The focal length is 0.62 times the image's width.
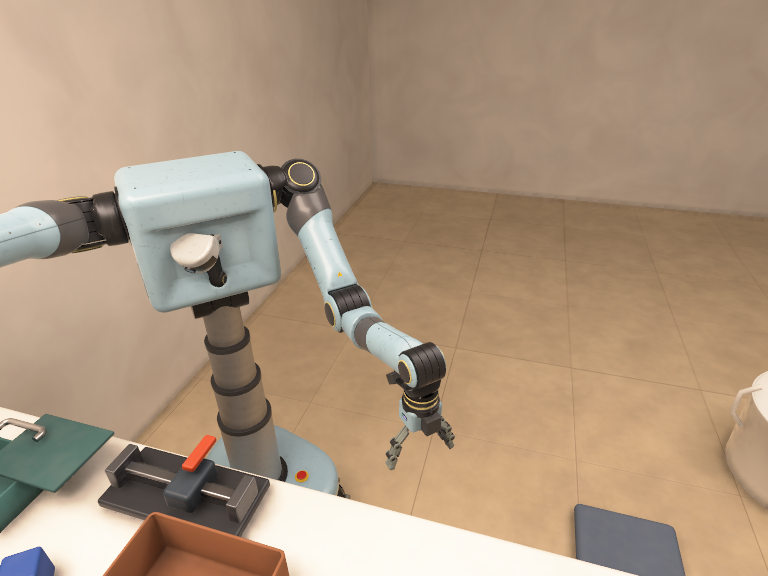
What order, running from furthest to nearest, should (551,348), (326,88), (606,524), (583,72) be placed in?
(583,72) → (326,88) → (551,348) → (606,524)

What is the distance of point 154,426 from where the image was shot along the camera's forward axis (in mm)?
2183

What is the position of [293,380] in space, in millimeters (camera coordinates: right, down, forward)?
(-457, 467, 2432)

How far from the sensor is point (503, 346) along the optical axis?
2647 millimetres

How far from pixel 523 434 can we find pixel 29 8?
2331mm

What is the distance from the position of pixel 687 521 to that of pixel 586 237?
7.977 ft

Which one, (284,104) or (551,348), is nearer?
(551,348)

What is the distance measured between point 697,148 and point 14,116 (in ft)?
14.82

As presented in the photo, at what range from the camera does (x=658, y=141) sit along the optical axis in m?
4.02

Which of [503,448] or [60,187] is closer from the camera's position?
[60,187]

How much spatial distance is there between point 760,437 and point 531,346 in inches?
42.06

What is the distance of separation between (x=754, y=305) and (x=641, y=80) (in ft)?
6.50

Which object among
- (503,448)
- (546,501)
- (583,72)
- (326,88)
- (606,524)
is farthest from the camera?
(583,72)

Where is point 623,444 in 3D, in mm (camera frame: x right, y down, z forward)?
(1029, 673, 2070)

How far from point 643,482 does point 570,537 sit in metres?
0.43

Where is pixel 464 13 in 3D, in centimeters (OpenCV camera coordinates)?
(66.1, -225.3, 395.3)

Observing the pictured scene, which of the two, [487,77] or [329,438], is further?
[487,77]

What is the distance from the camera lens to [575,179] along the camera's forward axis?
4366 mm

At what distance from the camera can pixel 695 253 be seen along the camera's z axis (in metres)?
3.55

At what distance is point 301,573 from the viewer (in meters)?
0.72

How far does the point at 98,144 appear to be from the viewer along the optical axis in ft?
5.66

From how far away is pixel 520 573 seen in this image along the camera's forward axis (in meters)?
0.72

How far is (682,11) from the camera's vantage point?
3.55 meters
